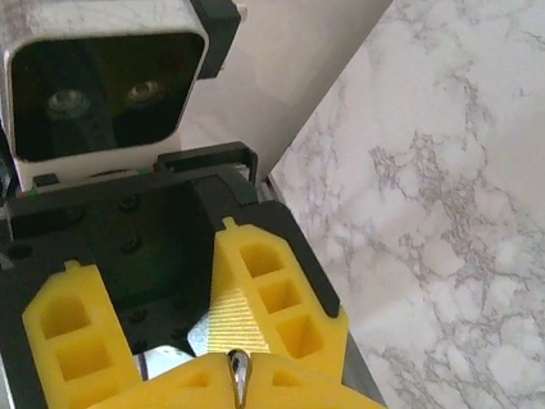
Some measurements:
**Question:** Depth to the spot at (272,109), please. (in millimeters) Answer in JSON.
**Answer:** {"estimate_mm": 700}

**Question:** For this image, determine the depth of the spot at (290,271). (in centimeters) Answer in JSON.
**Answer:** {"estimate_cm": 13.9}

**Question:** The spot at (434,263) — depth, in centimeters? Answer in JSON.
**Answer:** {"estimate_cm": 36.9}

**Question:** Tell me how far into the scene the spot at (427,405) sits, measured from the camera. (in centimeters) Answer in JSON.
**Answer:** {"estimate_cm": 32.3}

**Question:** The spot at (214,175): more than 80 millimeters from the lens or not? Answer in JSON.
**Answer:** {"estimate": true}

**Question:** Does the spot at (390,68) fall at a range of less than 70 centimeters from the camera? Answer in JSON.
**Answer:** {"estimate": true}

